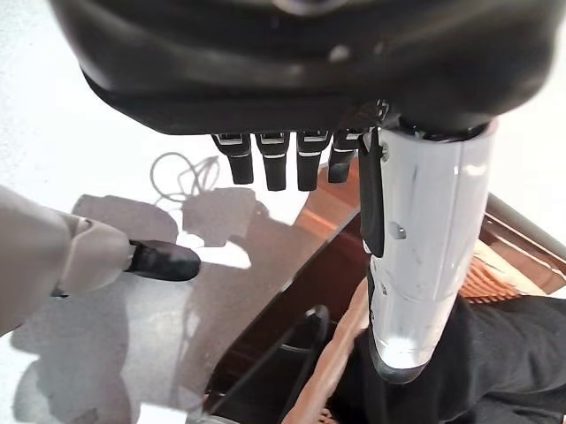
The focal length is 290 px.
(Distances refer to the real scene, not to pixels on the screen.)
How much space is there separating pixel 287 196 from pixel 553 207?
0.412 m

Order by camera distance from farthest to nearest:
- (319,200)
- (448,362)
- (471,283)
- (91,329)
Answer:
(319,200) > (91,329) > (471,283) > (448,362)

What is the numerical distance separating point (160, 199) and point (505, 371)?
0.503 m

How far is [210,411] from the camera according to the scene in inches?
16.16

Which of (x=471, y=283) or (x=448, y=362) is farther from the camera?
(x=471, y=283)

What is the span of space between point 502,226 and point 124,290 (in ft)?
1.773

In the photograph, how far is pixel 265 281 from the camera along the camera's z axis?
1.818ft

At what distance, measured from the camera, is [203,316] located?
50.5cm

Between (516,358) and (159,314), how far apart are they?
0.478 m

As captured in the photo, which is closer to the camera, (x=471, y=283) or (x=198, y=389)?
(x=471, y=283)

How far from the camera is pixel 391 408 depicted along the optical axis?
6.51 inches

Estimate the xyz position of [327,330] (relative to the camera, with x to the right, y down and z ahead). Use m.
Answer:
(0.033, 0.108, 0.252)

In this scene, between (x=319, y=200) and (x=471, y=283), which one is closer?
(x=471, y=283)

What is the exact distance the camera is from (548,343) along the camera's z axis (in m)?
0.193

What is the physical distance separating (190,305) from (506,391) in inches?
17.56

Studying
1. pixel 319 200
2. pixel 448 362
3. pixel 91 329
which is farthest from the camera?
pixel 319 200

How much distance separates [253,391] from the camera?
364mm

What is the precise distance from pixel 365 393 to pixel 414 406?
1.09 inches

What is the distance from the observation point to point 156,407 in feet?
1.497

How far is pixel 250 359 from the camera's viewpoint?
43.8 cm

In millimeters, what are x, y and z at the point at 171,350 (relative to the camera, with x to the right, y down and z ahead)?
(-199, 237, 478)

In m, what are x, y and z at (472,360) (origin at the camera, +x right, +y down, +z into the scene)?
(0.111, 0.092, 0.173)

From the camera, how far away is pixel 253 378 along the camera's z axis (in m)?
0.352
